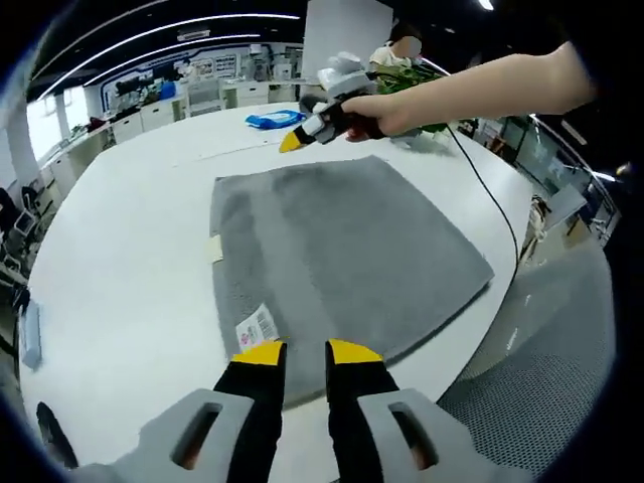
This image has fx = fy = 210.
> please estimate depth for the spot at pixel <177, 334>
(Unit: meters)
0.160m
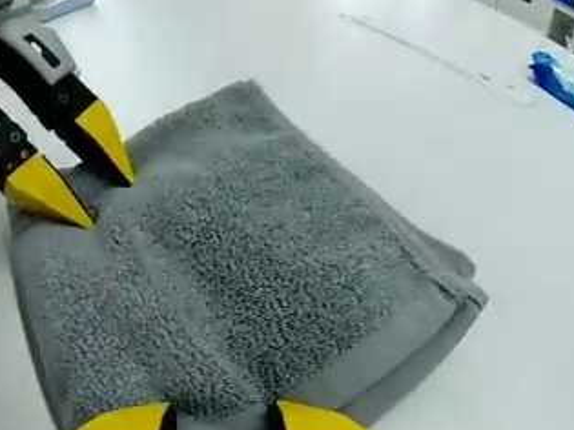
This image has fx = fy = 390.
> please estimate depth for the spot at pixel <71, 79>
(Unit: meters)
0.169m
